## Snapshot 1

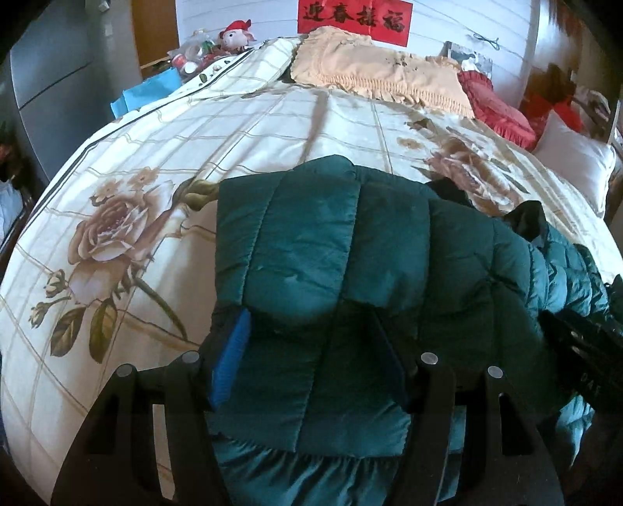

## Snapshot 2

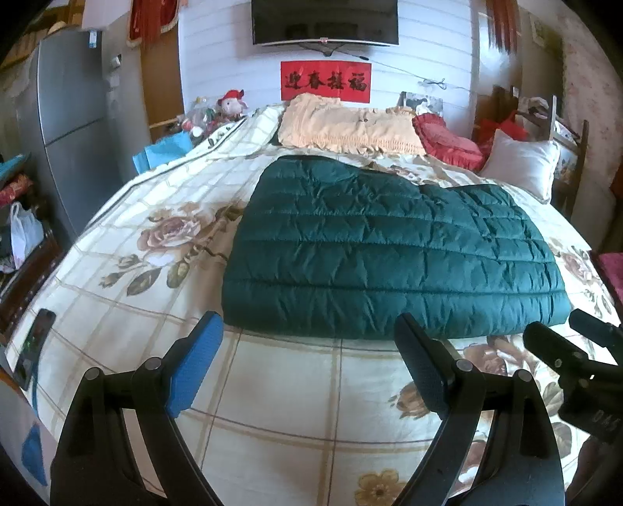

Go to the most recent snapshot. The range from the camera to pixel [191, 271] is 31.3 centimeters.
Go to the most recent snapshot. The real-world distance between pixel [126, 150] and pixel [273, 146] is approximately 136.2 centimeters.
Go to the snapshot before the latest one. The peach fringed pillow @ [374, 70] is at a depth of 60.2 centimeters.
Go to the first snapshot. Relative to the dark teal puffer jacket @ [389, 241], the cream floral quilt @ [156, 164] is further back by 16.3 centimeters.
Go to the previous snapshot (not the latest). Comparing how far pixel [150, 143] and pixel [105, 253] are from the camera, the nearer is pixel [105, 253].
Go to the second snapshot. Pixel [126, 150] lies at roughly 133.5 centimeters from the camera.
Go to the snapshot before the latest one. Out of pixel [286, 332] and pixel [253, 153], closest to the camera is pixel [286, 332].
